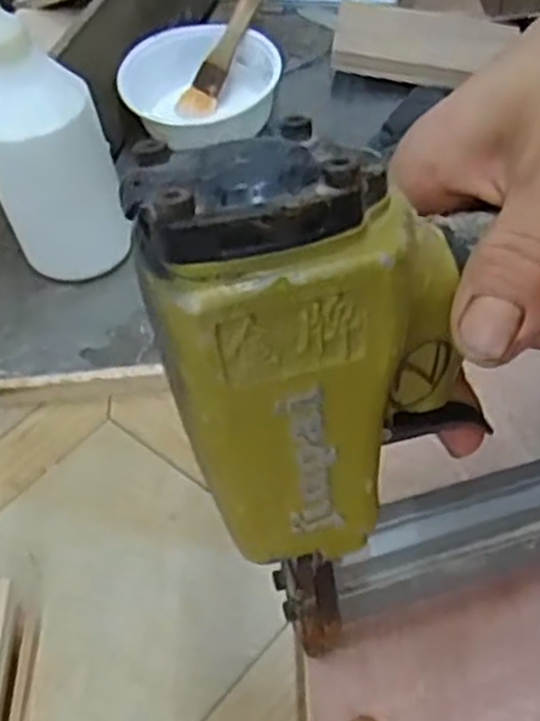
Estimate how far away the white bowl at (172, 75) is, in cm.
61.4
